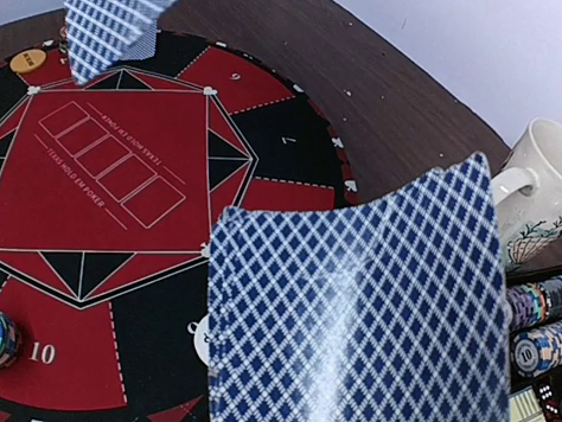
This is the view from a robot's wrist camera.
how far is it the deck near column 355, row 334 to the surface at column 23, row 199 33.7 centimeters
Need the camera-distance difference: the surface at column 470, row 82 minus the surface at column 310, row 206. 16.6 centimeters
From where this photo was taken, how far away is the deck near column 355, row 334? 7.1 centimeters
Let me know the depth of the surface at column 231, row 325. 8.1 centimeters
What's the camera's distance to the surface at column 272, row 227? 8.9 centimeters
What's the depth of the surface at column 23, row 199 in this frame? 30.5 centimeters
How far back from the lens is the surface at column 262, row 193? 35.8 centimeters
